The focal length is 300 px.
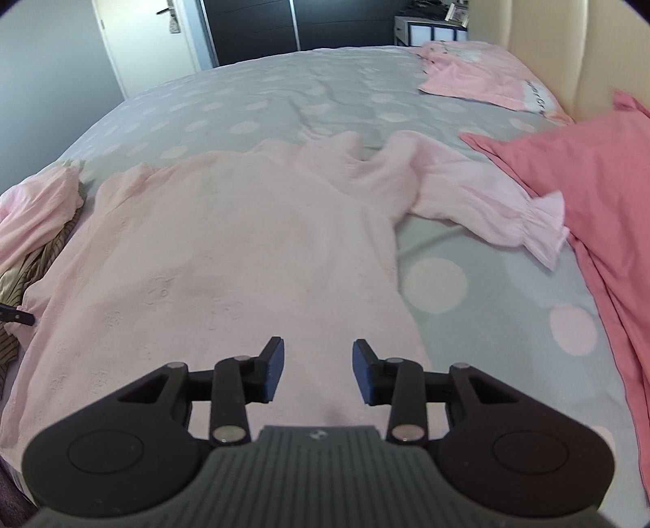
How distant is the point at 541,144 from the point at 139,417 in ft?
1.91

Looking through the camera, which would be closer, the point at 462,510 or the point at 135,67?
the point at 462,510

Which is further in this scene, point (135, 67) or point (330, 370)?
point (135, 67)

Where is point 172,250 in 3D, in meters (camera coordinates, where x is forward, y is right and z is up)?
(0.383, -0.205, 0.031)

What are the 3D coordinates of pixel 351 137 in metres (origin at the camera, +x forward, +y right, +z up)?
(0.402, 0.043, 0.194)

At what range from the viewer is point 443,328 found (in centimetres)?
27.4

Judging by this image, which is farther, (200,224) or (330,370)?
(200,224)

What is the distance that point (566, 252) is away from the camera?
1.008ft

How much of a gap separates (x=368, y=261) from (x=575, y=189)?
33.2cm

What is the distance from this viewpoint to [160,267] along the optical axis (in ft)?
1.20

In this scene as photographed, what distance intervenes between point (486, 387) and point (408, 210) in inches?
12.87

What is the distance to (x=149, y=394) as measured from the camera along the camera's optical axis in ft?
0.24

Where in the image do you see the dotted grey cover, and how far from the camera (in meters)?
(467, 293), 0.295 meters

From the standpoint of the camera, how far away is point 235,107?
719mm

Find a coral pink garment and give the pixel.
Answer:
(601, 195)

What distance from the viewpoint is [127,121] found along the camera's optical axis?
2.927 feet

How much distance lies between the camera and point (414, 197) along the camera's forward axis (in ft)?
1.27

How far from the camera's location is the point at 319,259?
0.34 meters

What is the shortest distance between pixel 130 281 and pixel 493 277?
1.486ft
